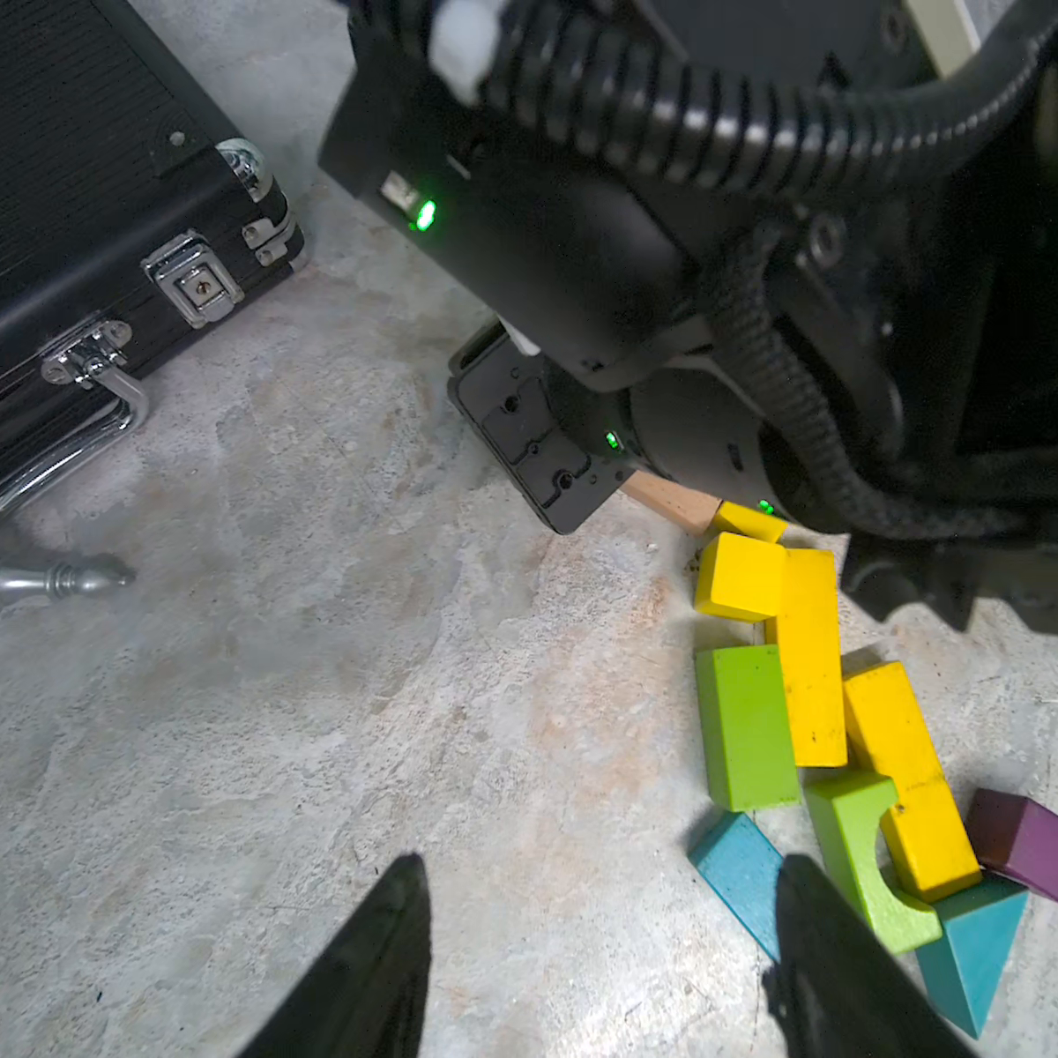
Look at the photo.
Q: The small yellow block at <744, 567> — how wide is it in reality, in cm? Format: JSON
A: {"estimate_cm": 3.5}
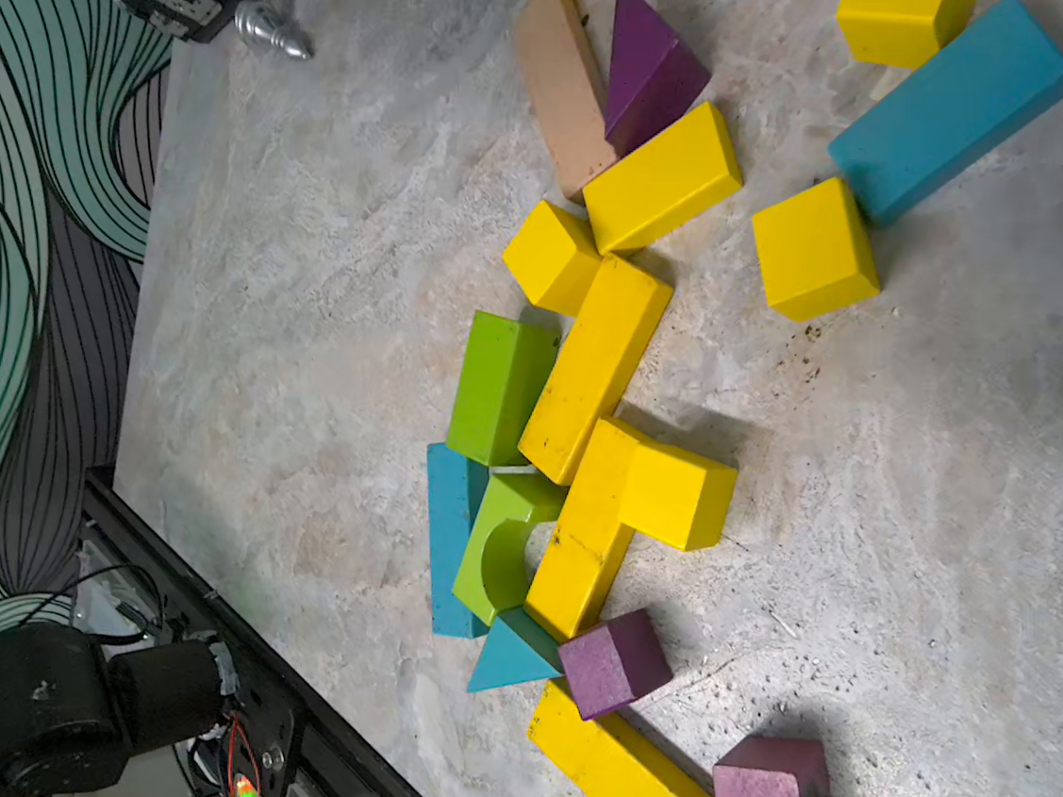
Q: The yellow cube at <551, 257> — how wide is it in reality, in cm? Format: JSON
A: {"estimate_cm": 3.7}
